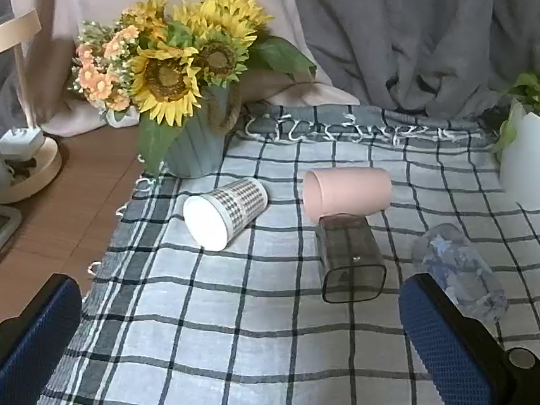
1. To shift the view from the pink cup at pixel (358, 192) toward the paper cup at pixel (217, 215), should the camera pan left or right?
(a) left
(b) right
(a)
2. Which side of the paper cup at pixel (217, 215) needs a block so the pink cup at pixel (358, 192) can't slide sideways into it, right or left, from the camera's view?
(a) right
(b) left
(a)
